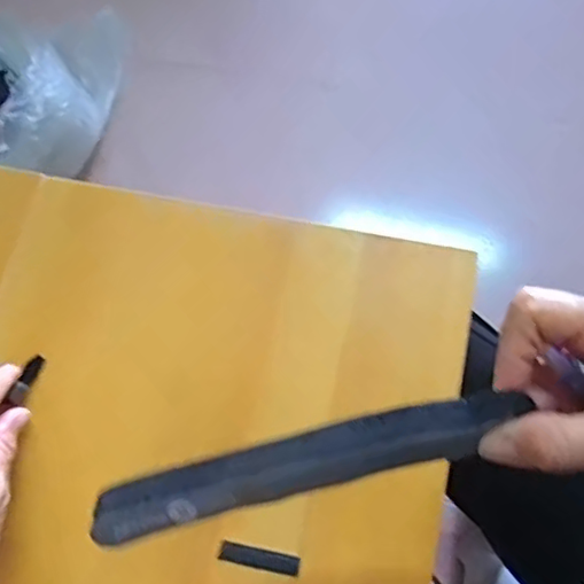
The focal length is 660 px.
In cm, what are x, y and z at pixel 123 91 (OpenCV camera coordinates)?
(-26.9, -32.2, 109.0)

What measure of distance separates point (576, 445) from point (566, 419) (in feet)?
0.04

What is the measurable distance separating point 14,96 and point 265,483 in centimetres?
75.7

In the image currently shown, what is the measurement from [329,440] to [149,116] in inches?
38.01

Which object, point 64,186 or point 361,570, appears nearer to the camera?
point 361,570

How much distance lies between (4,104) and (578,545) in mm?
813

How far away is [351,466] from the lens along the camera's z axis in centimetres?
28.1

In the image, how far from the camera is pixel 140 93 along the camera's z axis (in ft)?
3.70

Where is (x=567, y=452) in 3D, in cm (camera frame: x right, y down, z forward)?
(10.4, 6.1, 24.2)

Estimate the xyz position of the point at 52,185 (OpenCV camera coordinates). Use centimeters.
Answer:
(-16.3, -7.2, 46.5)

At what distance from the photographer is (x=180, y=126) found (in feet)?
3.92

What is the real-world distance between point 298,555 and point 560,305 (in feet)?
0.70

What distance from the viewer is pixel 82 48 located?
1121 mm

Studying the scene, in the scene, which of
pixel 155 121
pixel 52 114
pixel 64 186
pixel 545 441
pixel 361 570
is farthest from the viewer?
pixel 155 121

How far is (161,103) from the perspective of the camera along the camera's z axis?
116.2 cm

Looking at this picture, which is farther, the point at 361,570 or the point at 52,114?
the point at 52,114

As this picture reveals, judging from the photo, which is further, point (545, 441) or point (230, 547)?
point (230, 547)

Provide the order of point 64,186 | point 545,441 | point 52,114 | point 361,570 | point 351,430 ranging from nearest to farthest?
point 545,441 → point 351,430 → point 361,570 → point 64,186 → point 52,114

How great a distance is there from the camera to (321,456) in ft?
0.93

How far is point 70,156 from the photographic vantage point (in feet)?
3.31

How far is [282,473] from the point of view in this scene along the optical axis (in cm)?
28.7

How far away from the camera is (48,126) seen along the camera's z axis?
938mm

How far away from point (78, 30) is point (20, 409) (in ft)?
2.99
